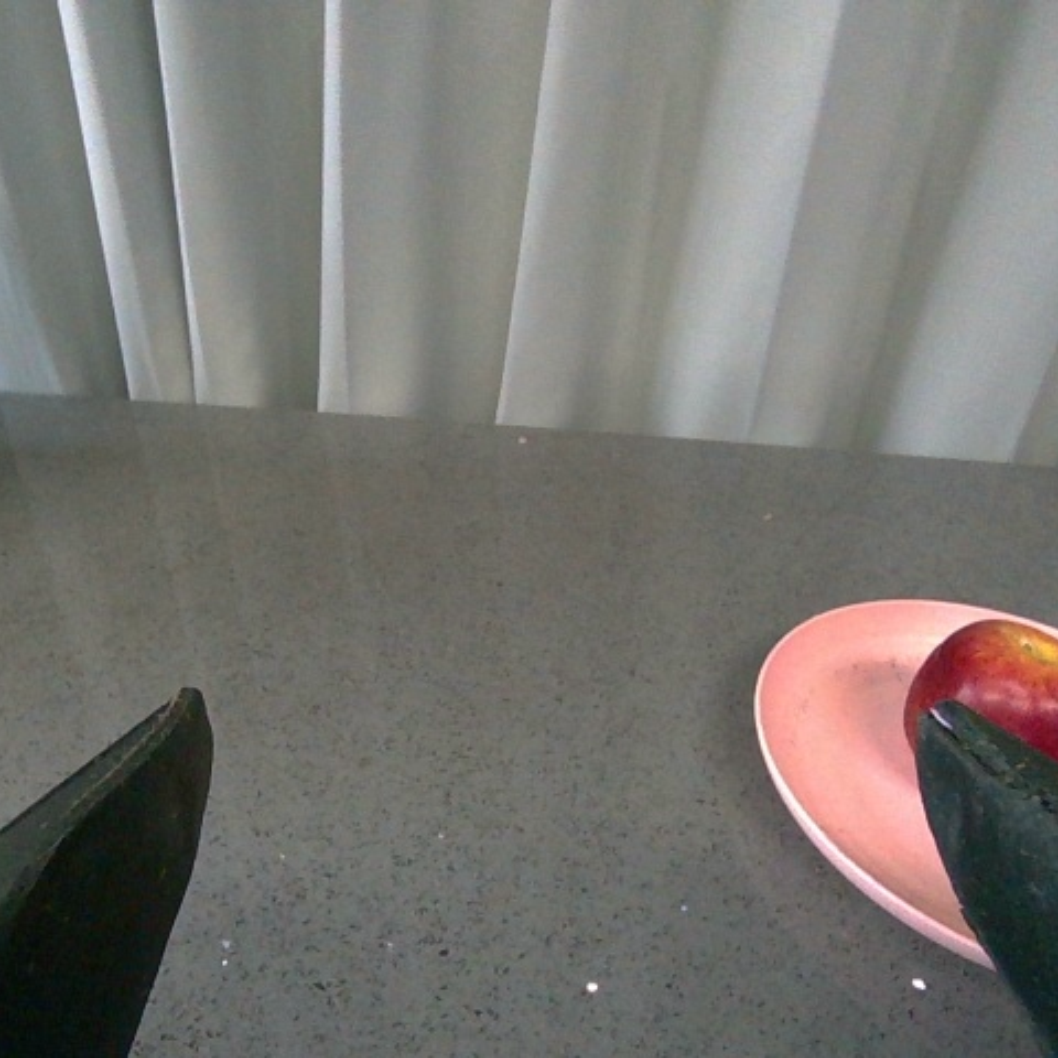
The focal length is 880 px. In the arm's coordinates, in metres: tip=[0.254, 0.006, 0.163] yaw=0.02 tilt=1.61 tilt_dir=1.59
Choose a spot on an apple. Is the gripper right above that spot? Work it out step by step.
Apple: pixel (1008, 688)
Going straight down, the gripper lands: below the image
Offset right in the image ≈ 0.221 m
Offset up in the image ≈ 0.216 m
Image right, in the arm's axes = (cos(yaw), sin(yaw)) = (cos(0.02), sin(0.02)) = (1.000, 0.020)
Image up, in the arm's axes = (-sin(yaw), cos(yaw)) = (-0.020, 1.000)
Move = offset right * image right + offset up * image up = 0.221 * (1.000, 0.020) + 0.216 * (-0.020, 1.000) = (0.217, 0.220) m
Target = tip + move = (0.254, 0.006) + (0.217, 0.220) = (0.471, 0.226) m
Distance to move = sqrt(0.217^2 + 0.220^2) = 0.309 m
Lined up (within 0.02 m)? 0.309 >= 0.02, so no
